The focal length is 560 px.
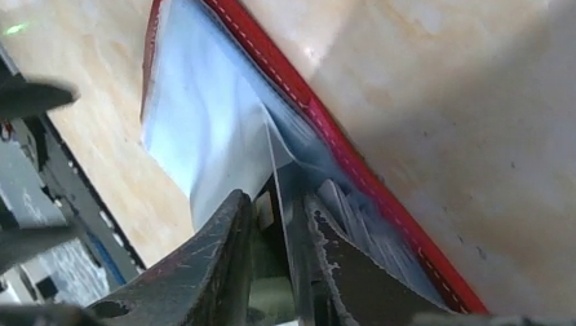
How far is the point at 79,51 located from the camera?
265mm

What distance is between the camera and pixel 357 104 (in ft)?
0.412

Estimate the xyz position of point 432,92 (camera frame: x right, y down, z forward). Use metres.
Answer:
(0.028, -0.014, 0.107)

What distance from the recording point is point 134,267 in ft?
1.279

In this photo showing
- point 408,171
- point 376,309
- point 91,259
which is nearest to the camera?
point 376,309

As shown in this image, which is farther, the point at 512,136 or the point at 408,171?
the point at 408,171

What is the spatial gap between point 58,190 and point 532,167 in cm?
42.5

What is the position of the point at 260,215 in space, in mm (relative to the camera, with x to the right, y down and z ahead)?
(-8, 14, 158)

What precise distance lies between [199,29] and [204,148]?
4.7 centimetres

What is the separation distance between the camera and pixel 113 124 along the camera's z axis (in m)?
0.278

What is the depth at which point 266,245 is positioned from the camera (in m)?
0.155

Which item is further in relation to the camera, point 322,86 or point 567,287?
point 322,86

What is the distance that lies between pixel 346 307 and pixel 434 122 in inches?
1.91

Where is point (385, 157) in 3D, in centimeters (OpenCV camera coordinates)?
(2.2, -0.1, 12.7)

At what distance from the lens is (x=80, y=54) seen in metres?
0.267

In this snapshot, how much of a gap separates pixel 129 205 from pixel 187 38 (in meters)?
0.197

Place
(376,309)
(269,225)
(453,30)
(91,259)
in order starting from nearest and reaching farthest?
(376,309) → (453,30) → (269,225) → (91,259)

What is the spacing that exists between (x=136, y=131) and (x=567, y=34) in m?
0.206

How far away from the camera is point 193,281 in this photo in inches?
3.41

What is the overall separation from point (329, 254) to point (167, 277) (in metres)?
0.028

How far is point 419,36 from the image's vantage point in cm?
10.2

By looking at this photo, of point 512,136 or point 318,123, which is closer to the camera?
point 512,136

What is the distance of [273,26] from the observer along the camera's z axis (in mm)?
135
